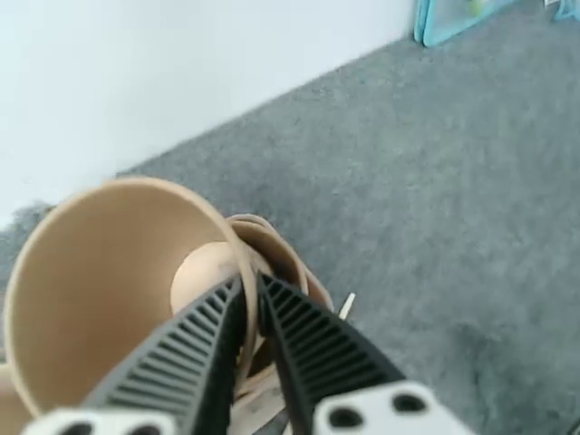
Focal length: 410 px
- Compute the depth of the spot at pixel 210,315 in camera coordinates. Use centimeters. Round it. Write numbers in words.
- Eleven centimetres
- Which one is more in the foreground, the spot at pixel 389,275 or the spot at pixel 505,88?
- The spot at pixel 389,275
- How far into the scene is the spot at pixel 291,330, counting from the camera? Use centimeters. Round it. Write numbers in words.
- Ten centimetres
- If I'm looking through this camera, how far away is the spot at pixel 564,292? Use centimeters. Round it. Write numbers in words.
- Thirty-five centimetres
- depth from camera for the spot at pixel 555,316
Use centimeters. Round it. Write numbers in words.
- Thirty-four centimetres
